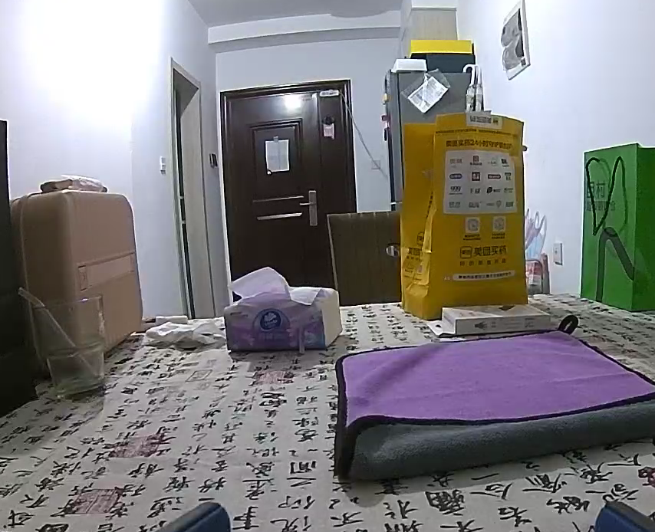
1. Estimate the distance between the camera and the table @ 34,470.
1. 15 inches
2. 25 inches
3. 42 inches
4. 9 inches
1
2. I need to know which is nearer the camera, the towel @ 508,397 or the small white box @ 493,318.
1. the towel
2. the small white box
1
3. Tell me how far into the scene the surface at 452,247 sits, measured from the camera.
1. 32 inches
2. 18 inches
1
4. Between the yellow bag @ 462,224 and the surface at 27,47, which is at greater depth?
1. the surface at 27,47
2. the yellow bag @ 462,224
1
